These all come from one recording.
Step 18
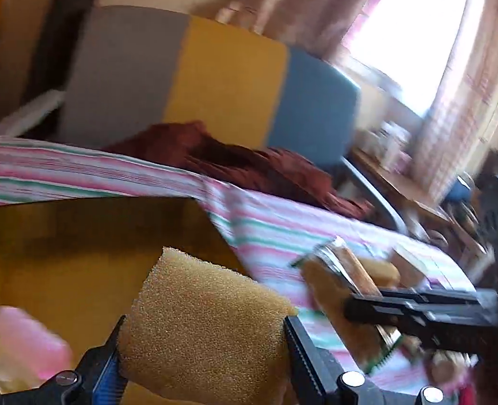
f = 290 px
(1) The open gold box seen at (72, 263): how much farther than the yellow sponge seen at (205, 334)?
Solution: Approx. 18 cm
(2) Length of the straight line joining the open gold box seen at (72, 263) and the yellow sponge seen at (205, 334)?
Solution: Approx. 25 cm
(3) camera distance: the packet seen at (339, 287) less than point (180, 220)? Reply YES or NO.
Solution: YES
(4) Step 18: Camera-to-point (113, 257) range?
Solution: Approx. 30 cm
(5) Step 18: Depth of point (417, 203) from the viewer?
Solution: Approx. 114 cm
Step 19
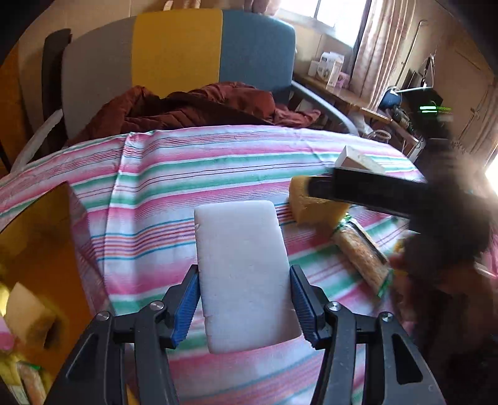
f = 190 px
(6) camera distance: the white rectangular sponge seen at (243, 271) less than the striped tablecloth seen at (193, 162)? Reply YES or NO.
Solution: YES
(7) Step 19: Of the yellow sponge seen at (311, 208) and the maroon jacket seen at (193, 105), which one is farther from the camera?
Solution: The maroon jacket
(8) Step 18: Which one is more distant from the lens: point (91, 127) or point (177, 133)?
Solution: Point (91, 127)
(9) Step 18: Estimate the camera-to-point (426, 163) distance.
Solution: Approx. 153 cm
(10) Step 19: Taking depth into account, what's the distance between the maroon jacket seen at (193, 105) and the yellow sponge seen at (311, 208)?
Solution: Approx. 37 cm
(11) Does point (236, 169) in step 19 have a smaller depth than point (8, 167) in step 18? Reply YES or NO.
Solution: YES
